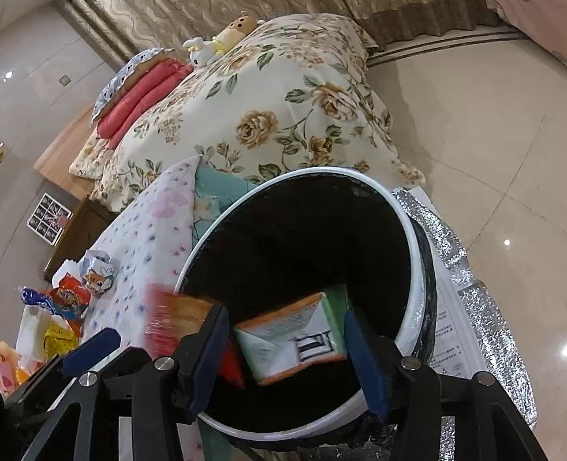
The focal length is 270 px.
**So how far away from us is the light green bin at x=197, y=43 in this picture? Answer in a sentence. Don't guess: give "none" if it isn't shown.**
none

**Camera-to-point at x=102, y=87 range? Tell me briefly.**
About 167.1 cm from the camera.

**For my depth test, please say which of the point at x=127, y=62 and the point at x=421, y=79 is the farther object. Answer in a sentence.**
The point at x=127, y=62 is the more distant one.

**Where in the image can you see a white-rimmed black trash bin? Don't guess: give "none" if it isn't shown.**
x=409, y=238

